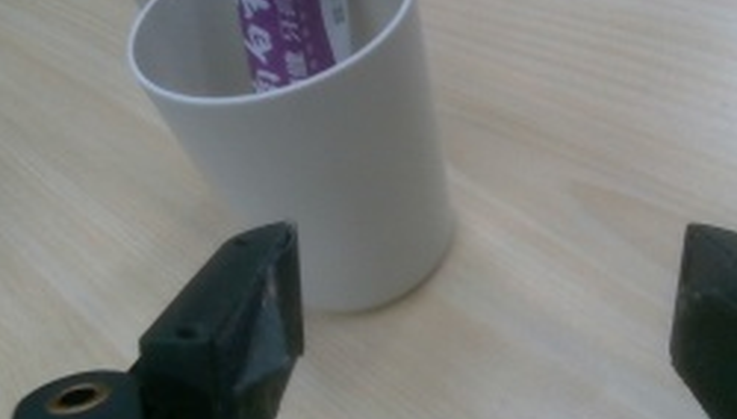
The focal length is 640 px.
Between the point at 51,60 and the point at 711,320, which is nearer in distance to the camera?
the point at 711,320

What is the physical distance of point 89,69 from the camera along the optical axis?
1.183ft

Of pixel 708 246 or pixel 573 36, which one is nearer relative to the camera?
pixel 708 246

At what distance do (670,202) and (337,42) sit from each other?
0.416 feet

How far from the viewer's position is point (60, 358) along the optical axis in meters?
0.238

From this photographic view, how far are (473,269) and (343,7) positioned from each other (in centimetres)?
9.5

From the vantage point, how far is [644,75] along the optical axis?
259 mm

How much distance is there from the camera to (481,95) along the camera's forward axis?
10.76 inches

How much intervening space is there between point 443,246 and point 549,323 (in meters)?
0.044

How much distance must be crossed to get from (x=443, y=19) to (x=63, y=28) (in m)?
0.231

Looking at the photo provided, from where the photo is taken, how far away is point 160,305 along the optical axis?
0.795 ft

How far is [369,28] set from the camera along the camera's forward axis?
0.644 feet

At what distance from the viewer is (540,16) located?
30.1 centimetres

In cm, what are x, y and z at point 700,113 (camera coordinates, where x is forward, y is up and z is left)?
(23.8, 3.7, -12.9)

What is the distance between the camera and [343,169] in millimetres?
164

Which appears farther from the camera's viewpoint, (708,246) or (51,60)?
(51,60)

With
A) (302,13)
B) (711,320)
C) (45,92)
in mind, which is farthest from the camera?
(45,92)

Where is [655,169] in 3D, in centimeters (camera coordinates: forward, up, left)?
(22.5, 1.5, -10.5)

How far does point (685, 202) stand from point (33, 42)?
0.364 m

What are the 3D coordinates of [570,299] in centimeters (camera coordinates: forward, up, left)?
(20.0, -2.9, -6.5)

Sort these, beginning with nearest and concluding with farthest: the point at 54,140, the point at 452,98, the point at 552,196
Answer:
the point at 552,196
the point at 452,98
the point at 54,140

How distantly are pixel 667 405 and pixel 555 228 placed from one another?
0.071 m

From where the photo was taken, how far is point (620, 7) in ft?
0.958
